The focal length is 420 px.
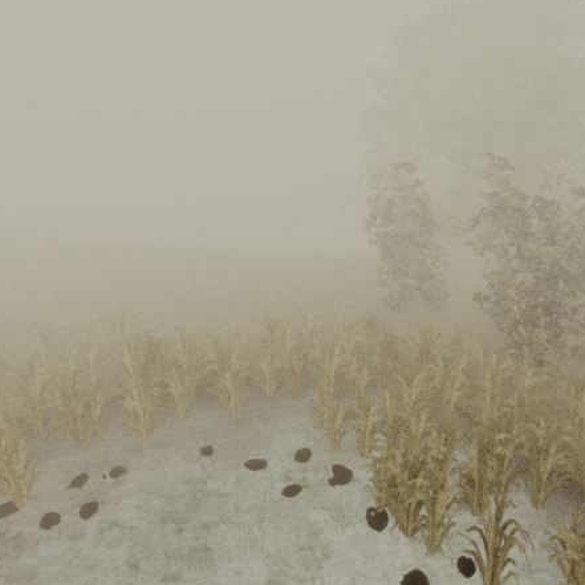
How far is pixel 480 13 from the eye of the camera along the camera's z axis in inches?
822

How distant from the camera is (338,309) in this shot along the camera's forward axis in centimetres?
1686

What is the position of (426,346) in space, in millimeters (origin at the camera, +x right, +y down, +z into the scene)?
(3625, 1426, 11204)

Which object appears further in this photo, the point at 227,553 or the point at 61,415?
the point at 61,415

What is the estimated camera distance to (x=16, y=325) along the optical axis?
16.2m

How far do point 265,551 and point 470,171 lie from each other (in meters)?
18.8

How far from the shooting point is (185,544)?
7.94 m

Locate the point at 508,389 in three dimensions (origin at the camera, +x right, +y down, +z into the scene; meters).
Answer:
(5.80, 2.56, 11.03)

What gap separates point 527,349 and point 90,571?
10434 mm

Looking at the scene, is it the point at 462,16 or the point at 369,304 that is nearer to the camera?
the point at 369,304

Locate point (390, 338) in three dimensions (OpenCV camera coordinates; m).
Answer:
(2.74, 1.24, 11.56)

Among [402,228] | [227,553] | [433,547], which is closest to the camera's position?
[433,547]

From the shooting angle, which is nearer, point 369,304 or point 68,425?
point 68,425

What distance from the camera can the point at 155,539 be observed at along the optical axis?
8077 mm

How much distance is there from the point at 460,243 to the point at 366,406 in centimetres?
1605

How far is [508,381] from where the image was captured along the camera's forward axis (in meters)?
10.7

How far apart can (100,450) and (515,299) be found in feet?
35.0

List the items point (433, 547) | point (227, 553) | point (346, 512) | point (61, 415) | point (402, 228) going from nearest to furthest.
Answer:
1. point (433, 547)
2. point (227, 553)
3. point (346, 512)
4. point (61, 415)
5. point (402, 228)

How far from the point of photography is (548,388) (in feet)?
37.6

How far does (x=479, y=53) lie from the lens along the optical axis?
2231 cm

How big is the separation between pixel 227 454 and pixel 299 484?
1.87 m

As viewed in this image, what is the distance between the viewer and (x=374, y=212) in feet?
51.9
